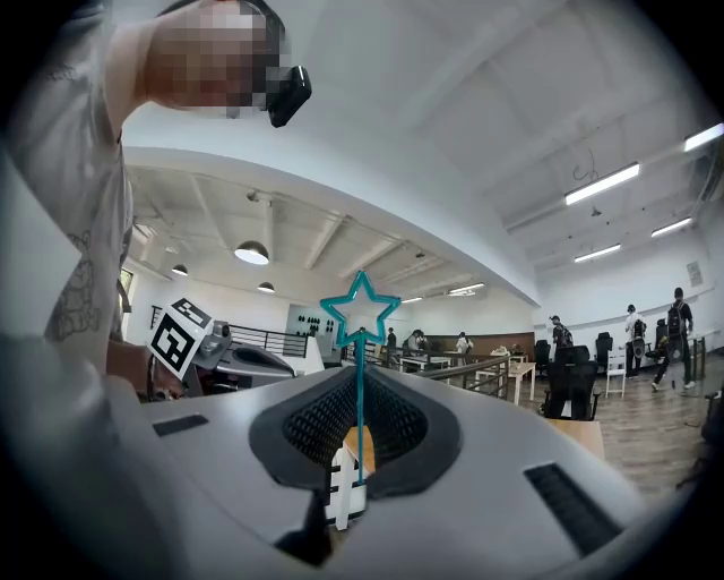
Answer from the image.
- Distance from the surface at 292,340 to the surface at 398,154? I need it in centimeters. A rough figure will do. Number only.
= 680
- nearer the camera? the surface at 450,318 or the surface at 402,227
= surface at 402,227
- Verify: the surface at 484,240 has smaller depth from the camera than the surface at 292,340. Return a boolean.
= True
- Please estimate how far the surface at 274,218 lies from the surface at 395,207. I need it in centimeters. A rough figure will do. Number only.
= 359
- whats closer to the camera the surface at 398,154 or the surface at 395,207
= surface at 395,207
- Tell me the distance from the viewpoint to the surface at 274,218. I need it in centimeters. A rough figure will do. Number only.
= 371
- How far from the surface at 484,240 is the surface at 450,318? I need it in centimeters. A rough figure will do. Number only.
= 486
